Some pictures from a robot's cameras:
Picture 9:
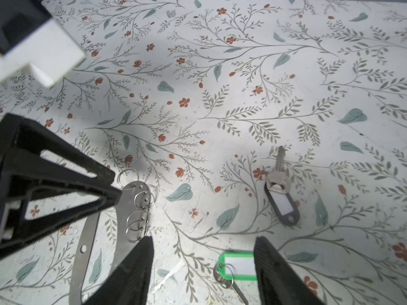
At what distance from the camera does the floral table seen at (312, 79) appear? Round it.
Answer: 23 centimetres
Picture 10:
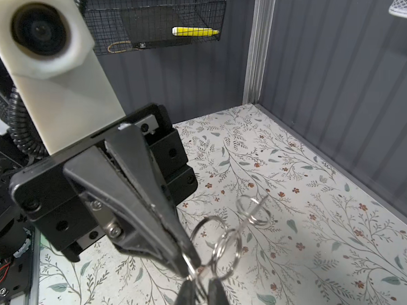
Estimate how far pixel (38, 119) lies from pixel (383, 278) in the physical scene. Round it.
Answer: 55 centimetres
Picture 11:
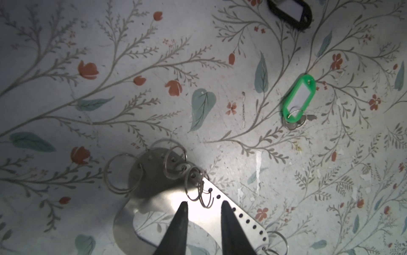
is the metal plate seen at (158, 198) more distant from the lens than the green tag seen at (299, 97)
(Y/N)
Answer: N
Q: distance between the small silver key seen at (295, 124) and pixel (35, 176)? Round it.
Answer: 20 centimetres
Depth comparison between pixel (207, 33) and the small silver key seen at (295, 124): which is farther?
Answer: the small silver key seen at (295, 124)
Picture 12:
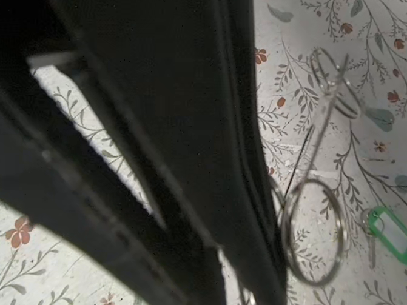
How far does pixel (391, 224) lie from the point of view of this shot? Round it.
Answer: 32 centimetres
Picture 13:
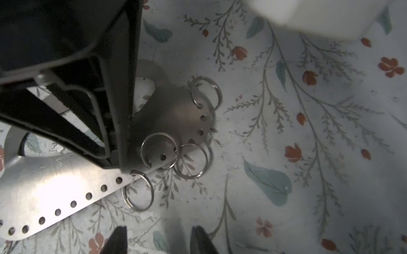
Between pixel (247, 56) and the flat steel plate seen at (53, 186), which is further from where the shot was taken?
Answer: pixel (247, 56)
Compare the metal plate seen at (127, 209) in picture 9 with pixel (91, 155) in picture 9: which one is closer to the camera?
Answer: the metal plate seen at (127, 209) in picture 9
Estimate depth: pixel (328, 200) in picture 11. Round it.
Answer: 16 centimetres
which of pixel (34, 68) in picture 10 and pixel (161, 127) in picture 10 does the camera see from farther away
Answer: pixel (161, 127) in picture 10
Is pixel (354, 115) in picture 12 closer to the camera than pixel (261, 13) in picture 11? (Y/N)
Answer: N
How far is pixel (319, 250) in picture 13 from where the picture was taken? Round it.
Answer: 14 centimetres
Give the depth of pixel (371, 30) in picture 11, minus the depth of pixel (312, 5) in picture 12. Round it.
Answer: -23 centimetres
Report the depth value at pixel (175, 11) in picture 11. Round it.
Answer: 10 centimetres
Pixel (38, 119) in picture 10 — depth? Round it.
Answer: 12 centimetres
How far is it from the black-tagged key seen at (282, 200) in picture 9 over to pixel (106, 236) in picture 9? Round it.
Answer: 21 centimetres
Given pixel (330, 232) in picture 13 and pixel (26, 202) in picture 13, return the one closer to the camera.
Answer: pixel (26, 202) in picture 13
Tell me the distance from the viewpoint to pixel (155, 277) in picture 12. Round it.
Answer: 7 centimetres
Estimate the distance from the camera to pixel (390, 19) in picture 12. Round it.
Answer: 37 centimetres
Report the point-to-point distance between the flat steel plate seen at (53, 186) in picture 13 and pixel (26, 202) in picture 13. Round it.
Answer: 2 centimetres
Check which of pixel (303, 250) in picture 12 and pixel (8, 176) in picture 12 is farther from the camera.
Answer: pixel (303, 250) in picture 12
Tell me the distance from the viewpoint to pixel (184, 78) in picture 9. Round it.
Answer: 27 centimetres
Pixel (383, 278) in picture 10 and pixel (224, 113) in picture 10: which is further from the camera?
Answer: pixel (224, 113) in picture 10
